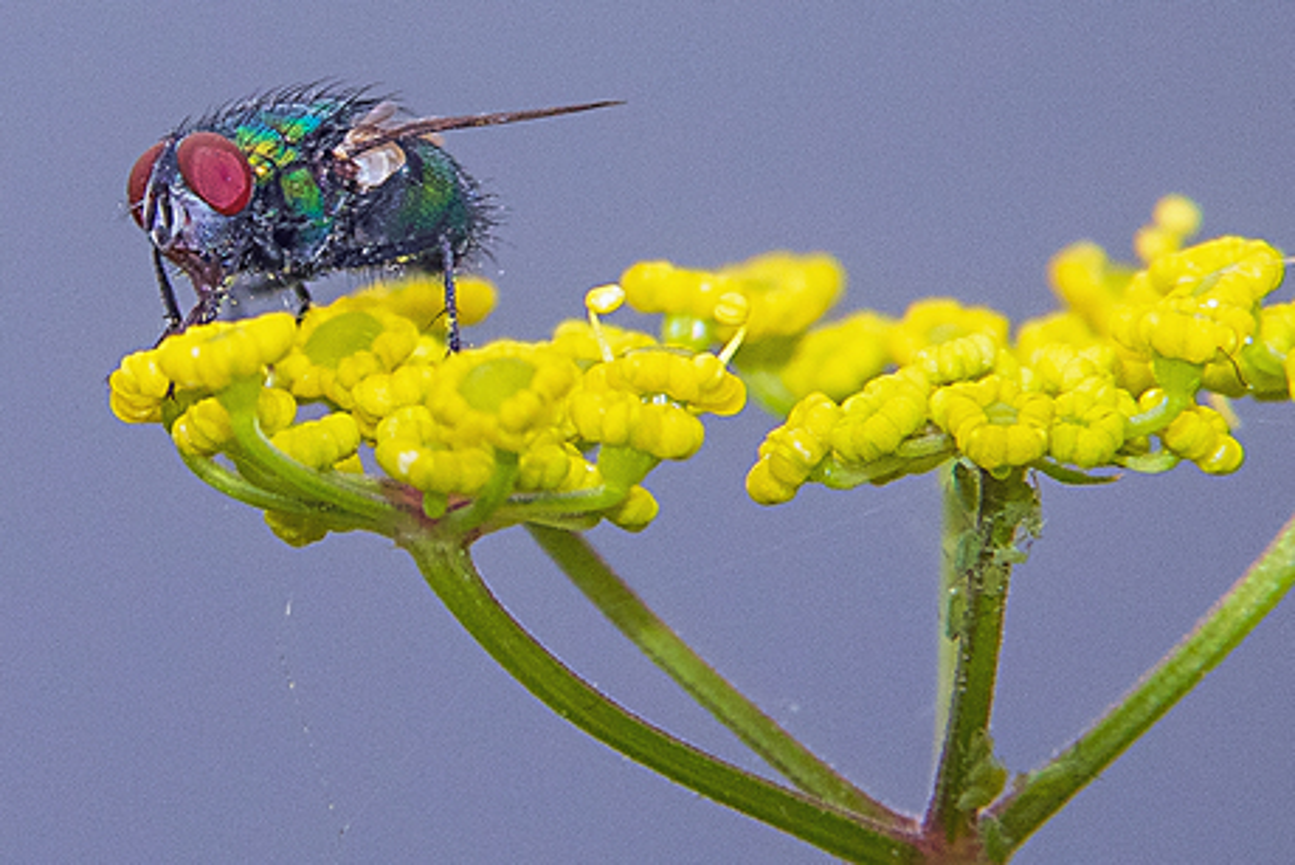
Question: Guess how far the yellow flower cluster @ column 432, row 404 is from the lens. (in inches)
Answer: 2.2 in

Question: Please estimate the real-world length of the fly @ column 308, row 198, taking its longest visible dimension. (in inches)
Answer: 0.5 in

